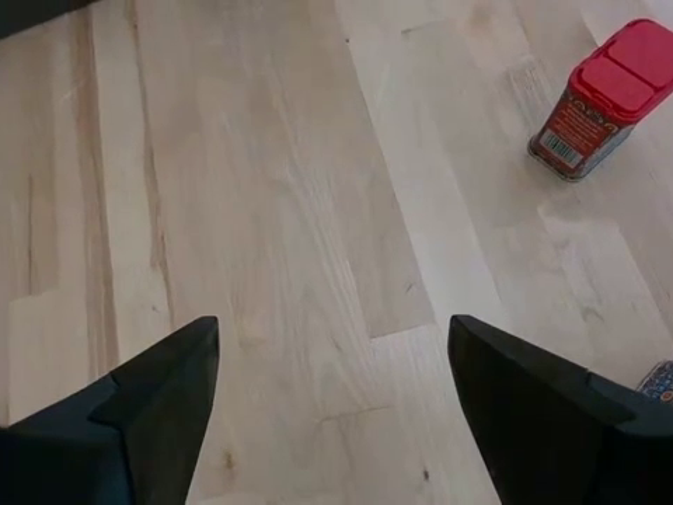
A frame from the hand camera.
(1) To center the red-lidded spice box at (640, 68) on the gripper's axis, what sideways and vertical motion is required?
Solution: Right: 19.4 centimeters, up: 6.5 centimeters.
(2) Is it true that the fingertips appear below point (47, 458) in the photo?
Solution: No.
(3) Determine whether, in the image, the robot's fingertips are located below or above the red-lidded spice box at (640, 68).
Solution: Below.
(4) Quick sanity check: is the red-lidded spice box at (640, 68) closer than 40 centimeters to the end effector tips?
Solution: Yes.
